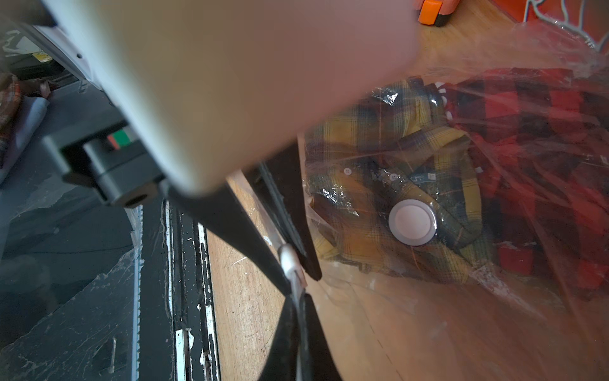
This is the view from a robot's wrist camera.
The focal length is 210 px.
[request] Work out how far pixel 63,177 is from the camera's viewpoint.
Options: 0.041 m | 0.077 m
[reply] 0.077 m
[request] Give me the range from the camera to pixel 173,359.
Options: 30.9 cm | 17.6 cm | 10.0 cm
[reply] 30.9 cm
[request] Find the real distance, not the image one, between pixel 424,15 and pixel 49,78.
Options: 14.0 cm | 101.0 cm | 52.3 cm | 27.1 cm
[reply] 101.0 cm
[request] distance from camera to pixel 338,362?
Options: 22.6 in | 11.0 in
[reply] 11.0 in
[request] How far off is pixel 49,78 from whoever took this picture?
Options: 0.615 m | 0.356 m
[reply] 0.615 m
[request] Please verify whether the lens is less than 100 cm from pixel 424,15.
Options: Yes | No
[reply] Yes
